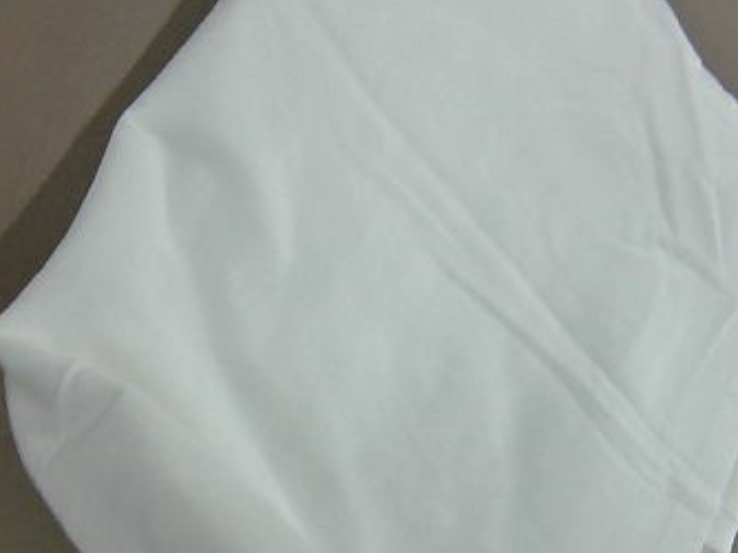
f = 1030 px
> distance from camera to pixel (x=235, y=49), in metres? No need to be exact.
Looks like 0.35 metres.
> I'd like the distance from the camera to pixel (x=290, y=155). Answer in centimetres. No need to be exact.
It's 36 centimetres away.
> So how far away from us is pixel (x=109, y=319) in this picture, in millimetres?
Around 320 millimetres.
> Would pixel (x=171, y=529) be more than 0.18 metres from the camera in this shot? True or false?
True.
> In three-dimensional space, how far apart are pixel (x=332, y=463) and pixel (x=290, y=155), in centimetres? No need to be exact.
I'd say 11 centimetres.
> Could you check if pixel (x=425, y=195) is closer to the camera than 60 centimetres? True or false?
True.
